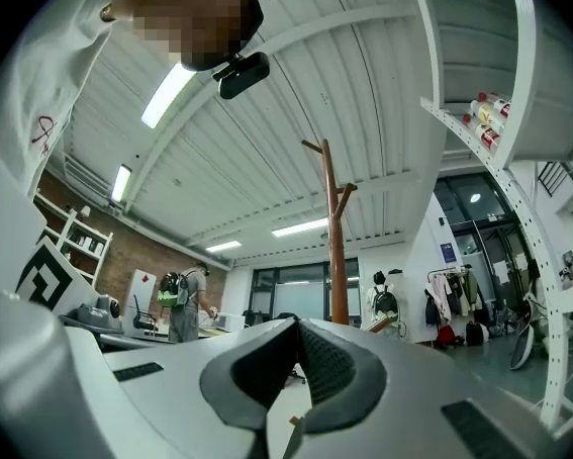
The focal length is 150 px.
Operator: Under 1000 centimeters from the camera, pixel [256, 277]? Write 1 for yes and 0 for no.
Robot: 1
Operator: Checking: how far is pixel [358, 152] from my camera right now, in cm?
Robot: 176.5 centimeters
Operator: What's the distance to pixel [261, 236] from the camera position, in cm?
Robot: 389.0 centimeters
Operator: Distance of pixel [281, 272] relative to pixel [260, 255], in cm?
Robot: 91.5 centimeters
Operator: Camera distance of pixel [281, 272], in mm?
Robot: 4739 millimeters
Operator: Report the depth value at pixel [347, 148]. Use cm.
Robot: 174.3 centimeters
